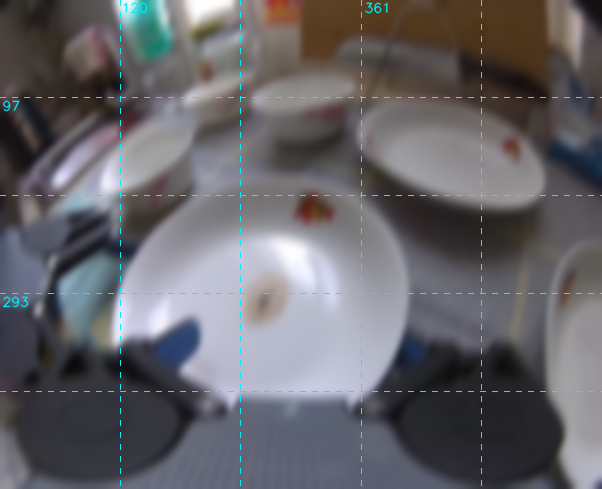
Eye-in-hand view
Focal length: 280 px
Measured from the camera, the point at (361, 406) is 5.5cm away.
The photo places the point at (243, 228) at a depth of 20.7cm.
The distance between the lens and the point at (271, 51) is 41.0cm.
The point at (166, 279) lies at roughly 18.9cm from the camera.
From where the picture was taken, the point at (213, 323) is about 17.0cm away.
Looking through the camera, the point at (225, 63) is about 41.6cm away.
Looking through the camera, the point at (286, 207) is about 20.3cm away.
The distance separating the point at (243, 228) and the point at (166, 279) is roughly 6.8cm.
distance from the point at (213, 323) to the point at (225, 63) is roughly 47.1cm
